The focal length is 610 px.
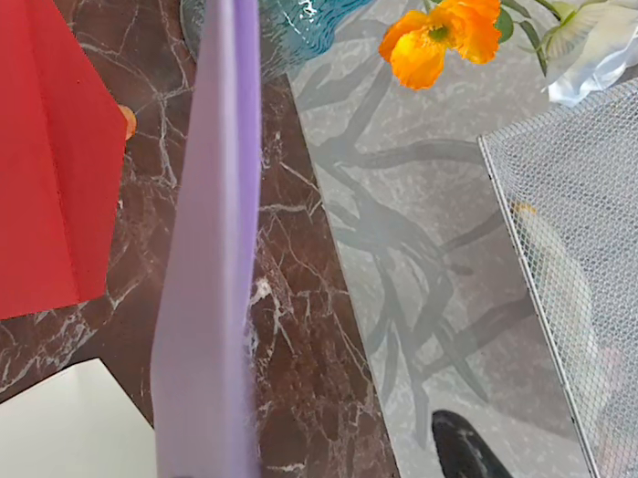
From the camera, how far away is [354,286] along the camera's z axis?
85.9 cm

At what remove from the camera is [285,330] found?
622 mm

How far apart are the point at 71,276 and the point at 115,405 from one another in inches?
3.43

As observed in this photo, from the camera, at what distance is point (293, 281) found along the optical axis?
2.165 feet

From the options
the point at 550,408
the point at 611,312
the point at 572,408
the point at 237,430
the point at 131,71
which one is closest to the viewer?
the point at 237,430

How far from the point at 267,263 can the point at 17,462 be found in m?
0.32

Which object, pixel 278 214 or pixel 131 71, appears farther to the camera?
pixel 278 214

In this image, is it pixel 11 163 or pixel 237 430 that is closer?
pixel 237 430

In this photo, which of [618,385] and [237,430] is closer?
[237,430]

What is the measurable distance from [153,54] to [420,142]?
1.254 ft

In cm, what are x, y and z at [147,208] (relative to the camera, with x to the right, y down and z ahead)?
(-14.3, -2.4, 48.8)

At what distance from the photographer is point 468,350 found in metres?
0.81

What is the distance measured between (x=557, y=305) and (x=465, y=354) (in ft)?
0.58

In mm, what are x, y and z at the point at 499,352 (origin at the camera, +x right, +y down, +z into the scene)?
(200, 119, 791)

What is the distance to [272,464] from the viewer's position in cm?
55.4

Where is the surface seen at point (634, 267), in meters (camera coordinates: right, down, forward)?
(0.313, 0.021, 0.710)

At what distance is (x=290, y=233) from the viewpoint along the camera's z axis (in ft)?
2.23

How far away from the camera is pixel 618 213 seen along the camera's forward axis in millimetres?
710

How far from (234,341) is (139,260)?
412 millimetres

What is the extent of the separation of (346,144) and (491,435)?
373 mm

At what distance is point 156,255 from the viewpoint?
48.5 cm

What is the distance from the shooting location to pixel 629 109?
680 mm

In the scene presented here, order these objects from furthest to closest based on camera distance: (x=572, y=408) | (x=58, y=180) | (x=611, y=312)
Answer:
(x=611, y=312), (x=572, y=408), (x=58, y=180)
